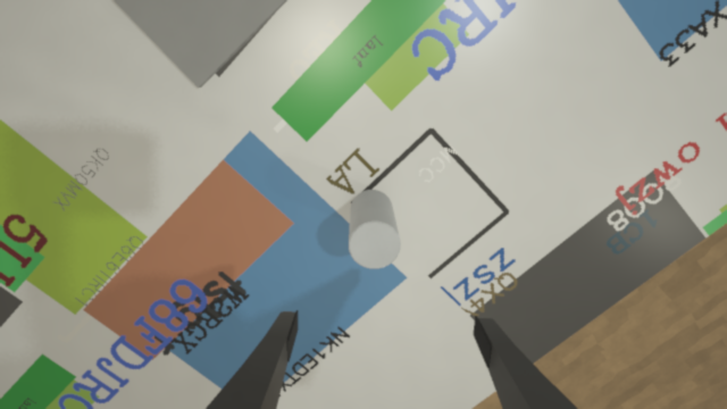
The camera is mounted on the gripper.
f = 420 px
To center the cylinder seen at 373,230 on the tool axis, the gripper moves 0.4 centimeters to the left and 1.0 centimeters up.
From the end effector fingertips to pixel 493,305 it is 16.9 centimeters.
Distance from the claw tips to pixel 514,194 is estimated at 15.5 centimeters.
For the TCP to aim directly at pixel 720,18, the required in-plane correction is 19.1 centimeters to the right and 11.6 centimeters up.
